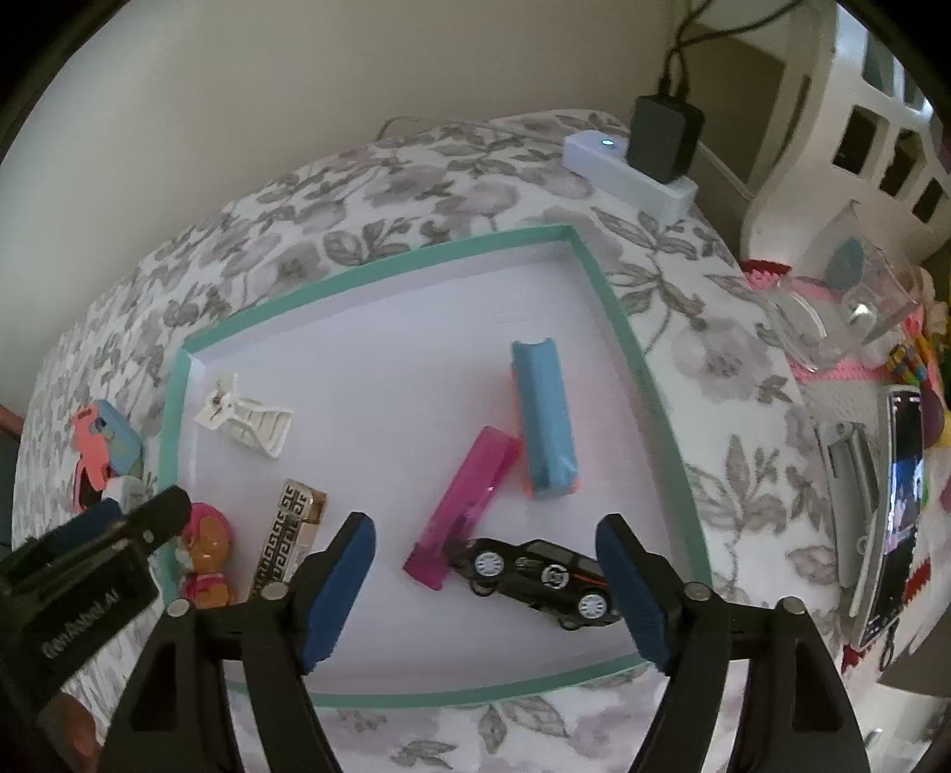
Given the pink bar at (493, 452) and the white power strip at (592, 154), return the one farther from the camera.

the white power strip

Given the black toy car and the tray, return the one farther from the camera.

the tray

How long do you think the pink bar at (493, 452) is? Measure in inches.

3.2 inches

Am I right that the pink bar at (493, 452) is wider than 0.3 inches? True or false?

true

